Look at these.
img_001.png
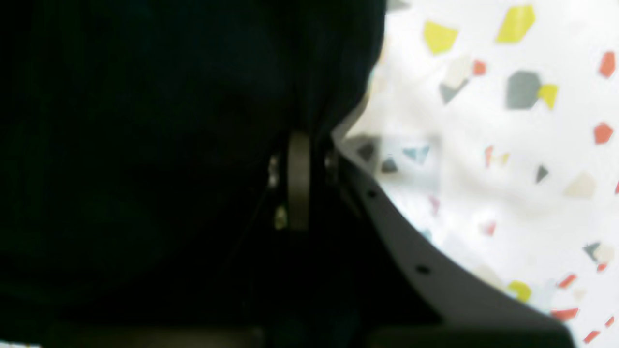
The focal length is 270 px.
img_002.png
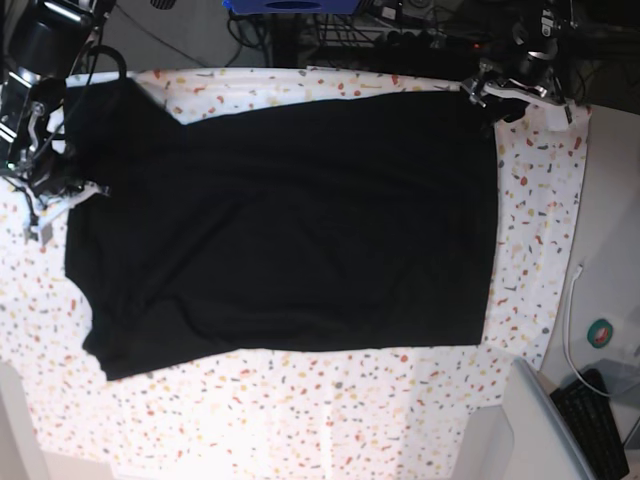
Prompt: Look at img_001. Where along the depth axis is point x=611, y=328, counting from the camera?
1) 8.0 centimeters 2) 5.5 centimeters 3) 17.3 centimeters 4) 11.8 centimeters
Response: 4

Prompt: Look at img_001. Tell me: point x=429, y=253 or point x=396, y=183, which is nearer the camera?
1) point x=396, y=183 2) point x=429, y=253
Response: 2

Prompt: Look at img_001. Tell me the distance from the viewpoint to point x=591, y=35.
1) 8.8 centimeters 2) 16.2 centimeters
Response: 1

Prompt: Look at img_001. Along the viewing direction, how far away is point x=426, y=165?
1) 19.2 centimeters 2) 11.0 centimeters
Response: 2

